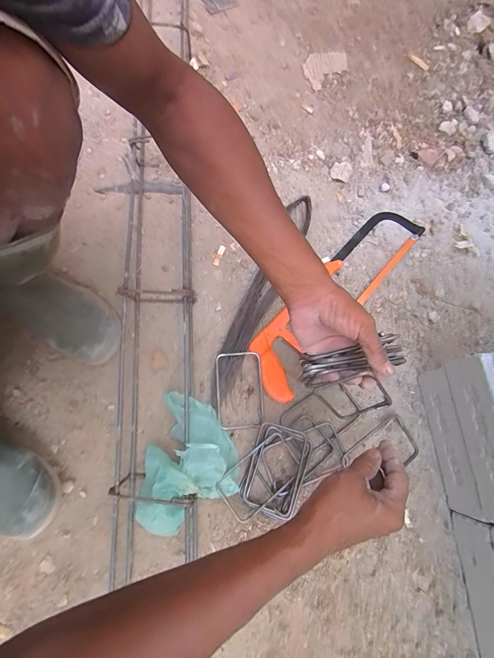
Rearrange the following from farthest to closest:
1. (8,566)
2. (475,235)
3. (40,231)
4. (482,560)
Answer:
(475,235) > (8,566) > (482,560) > (40,231)

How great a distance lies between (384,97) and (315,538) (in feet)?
2.71

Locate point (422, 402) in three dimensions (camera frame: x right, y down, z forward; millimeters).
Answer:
(278, 117, 494)

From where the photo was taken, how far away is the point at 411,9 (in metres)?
0.75

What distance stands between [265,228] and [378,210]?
0.39 metres

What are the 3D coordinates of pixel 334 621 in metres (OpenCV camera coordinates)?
(0.114, 0.382, 0.406)

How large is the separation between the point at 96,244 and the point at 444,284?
63.3 centimetres

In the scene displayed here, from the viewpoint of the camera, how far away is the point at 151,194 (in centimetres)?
59.9

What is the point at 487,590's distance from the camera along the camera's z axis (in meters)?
0.38

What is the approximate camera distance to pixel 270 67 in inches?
27.85

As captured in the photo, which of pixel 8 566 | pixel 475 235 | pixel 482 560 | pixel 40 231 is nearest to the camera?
pixel 40 231

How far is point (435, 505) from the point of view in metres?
0.45

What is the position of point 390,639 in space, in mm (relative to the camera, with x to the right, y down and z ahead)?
(185, 401, 401)

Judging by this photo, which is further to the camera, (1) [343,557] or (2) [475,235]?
(2) [475,235]

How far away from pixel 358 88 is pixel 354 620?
0.95 m

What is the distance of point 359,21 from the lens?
0.73 meters

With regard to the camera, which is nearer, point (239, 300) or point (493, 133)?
point (239, 300)

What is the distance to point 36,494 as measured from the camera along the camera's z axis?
1.356 ft

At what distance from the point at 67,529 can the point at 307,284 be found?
478 mm

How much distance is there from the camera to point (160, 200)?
597mm

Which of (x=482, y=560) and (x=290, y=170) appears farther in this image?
(x=290, y=170)

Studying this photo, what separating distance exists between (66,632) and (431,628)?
0.45 metres

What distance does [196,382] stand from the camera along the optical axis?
50.4cm
